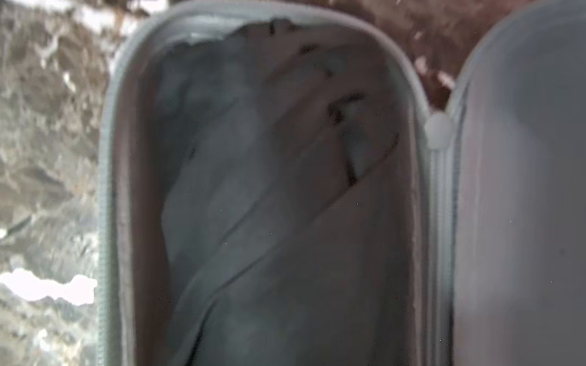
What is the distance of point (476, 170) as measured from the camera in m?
0.12

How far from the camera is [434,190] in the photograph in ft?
0.37

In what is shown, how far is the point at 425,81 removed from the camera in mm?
113

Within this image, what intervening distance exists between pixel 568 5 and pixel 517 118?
34 mm

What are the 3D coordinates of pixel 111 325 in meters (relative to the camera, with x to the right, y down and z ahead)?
(-0.058, 0.042, 0.115)

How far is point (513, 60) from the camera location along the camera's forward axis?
0.11 metres

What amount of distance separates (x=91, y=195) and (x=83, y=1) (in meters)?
0.06

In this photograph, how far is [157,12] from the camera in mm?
112

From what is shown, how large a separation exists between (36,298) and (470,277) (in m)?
0.14

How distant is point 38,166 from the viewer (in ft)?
0.39

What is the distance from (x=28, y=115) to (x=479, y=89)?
0.14 m

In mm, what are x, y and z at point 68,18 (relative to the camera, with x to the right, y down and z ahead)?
(-71, -49, 114)

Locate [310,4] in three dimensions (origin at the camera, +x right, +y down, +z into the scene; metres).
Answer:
(0.006, -0.052, 0.113)

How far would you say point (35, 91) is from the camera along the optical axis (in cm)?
11.6

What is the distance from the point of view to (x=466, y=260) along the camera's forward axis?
0.377 feet

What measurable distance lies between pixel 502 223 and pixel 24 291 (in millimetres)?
157

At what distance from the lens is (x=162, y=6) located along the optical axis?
0.11 m
